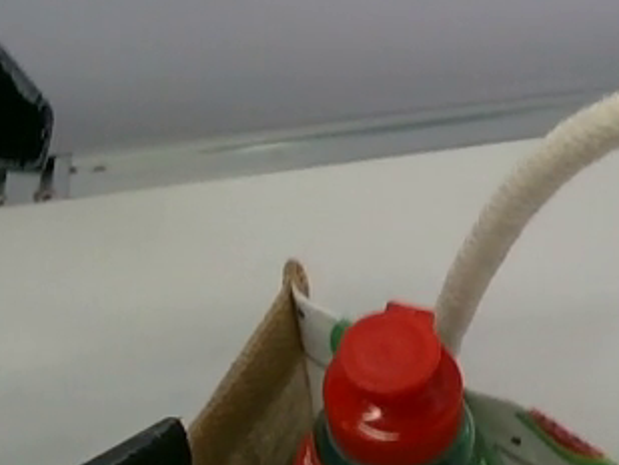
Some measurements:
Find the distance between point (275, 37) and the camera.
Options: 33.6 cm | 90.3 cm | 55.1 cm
55.1 cm
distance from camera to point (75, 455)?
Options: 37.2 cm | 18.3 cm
37.2 cm
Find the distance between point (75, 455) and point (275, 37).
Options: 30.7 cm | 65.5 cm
30.7 cm
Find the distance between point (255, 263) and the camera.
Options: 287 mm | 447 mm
447 mm
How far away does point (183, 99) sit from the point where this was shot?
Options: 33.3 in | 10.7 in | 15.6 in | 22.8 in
22.8 in
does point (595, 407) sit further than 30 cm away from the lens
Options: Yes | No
Yes
